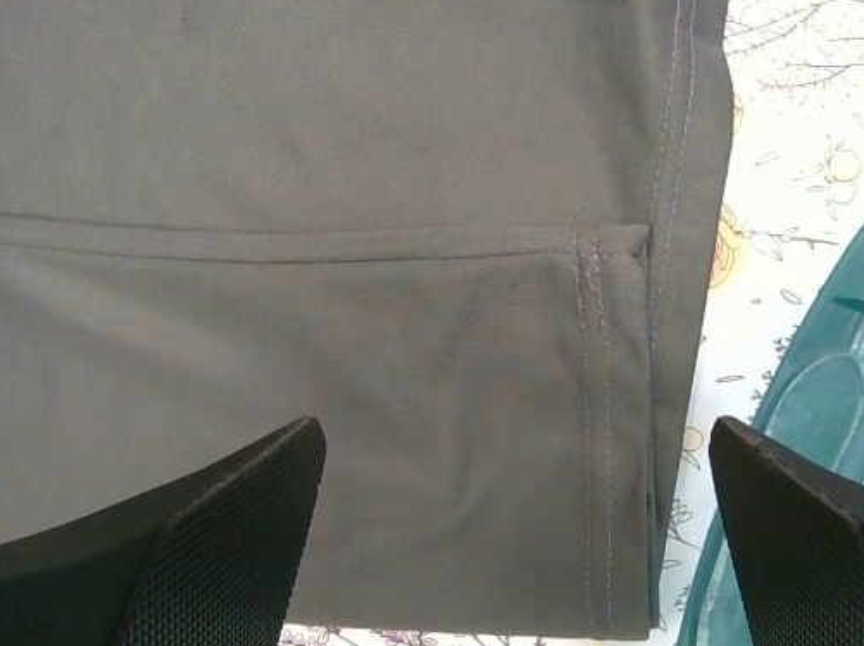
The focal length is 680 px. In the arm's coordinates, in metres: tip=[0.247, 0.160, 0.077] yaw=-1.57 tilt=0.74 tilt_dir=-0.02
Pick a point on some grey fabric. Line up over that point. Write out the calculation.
Grey fabric: pixel (380, 180)
Spot straight below the gripper: (514, 380)
Offset right in the picture ≈ -0.041 m
Offset up in the picture ≈ 0.062 m
Picture right, in the arm's axes = (cos(yaw), sin(yaw)) = (cos(-1.57), sin(-1.57)) = (0.001, -1.000)
Picture up, in the arm's axes = (-sin(yaw), cos(yaw)) = (1.000, 0.001)
Move = offset right * picture right + offset up * picture up = -0.041 * (0.001, -1.000) + 0.062 * (1.000, 0.001) = (0.062, 0.041) m
Goal = tip + move = (0.247, 0.160) + (0.062, 0.041) = (0.309, 0.201) m
Length of the move = sqrt(0.062^2 + 0.041^2) = 0.074 m
Lined up before the move (within 0.02 m)? 0.074 >= 0.02, so no
